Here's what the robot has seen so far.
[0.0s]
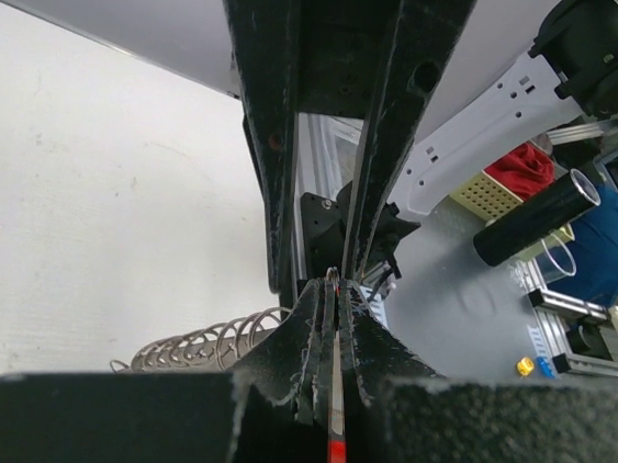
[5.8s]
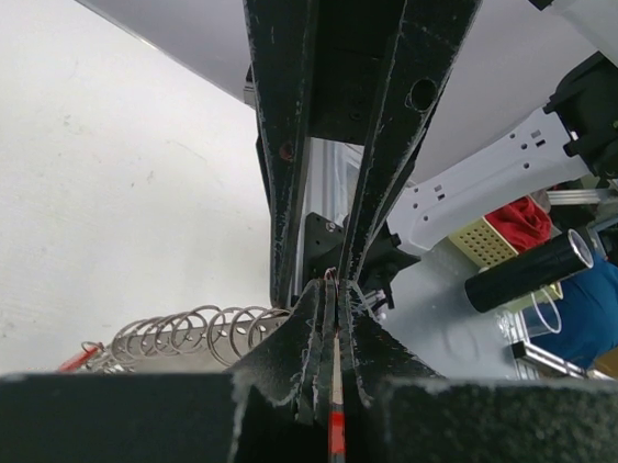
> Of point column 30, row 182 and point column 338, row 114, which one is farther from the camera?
point column 30, row 182
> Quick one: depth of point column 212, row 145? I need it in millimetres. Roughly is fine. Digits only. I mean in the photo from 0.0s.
614
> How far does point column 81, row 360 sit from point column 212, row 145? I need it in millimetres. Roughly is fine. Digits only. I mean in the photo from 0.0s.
310
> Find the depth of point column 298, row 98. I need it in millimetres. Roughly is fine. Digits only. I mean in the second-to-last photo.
153
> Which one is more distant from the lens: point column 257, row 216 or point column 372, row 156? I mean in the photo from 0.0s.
point column 257, row 216
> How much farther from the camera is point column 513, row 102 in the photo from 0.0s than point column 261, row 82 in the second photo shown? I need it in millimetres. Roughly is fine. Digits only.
265
